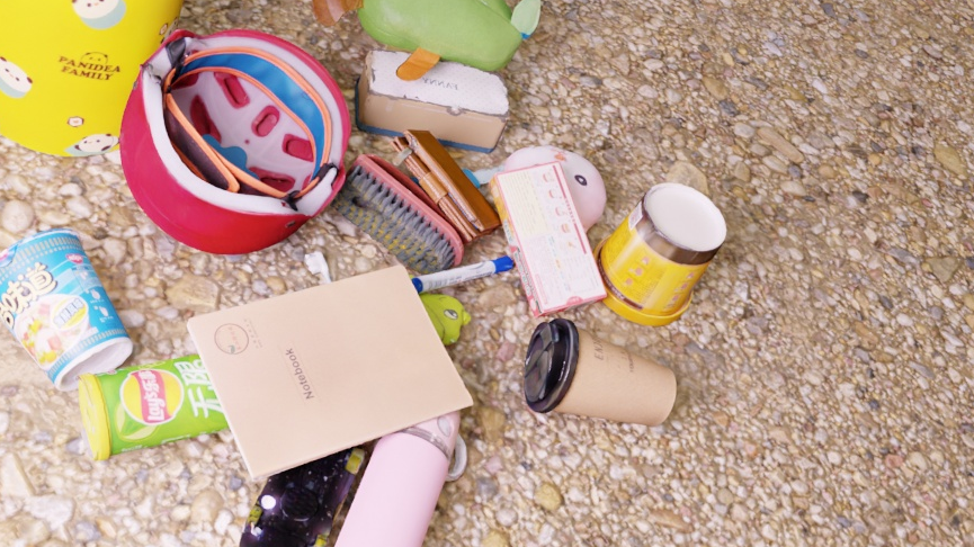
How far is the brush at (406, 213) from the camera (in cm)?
104.3
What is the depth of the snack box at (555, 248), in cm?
107.6
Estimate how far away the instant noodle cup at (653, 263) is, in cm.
109.0
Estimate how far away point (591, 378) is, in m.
0.937
